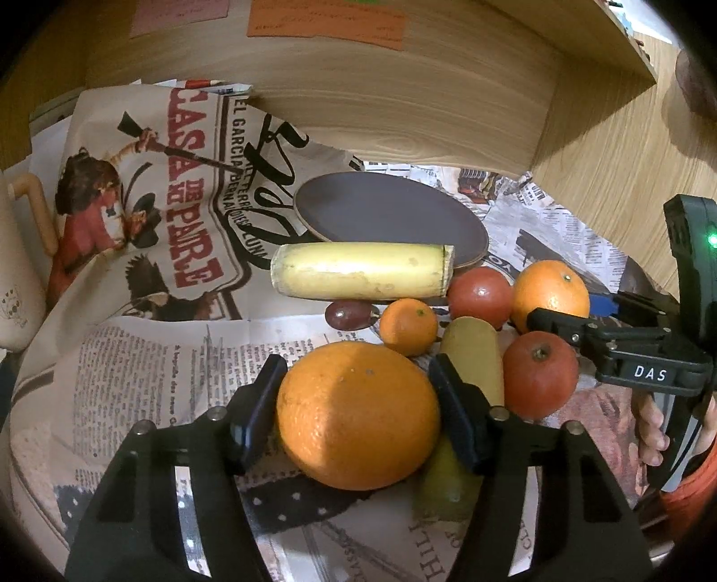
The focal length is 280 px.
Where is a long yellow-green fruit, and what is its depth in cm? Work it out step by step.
Pixel: (372, 271)
Edge pixels: (270, 270), (452, 272)
Apparent span = sqrt((452 - 270)**2 + (272 - 270)**2) = 182 px
Actual span ~ 10.8 cm
Depth = focal length * actual span / apparent span = 280 * 10.8 / 182 = 16.6 cm
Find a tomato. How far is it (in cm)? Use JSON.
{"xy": [538, 362], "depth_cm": 11.2}
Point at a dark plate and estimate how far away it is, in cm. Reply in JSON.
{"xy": [347, 207], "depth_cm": 27.2}
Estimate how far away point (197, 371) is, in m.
0.121
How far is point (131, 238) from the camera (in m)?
0.190
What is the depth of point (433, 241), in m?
0.253
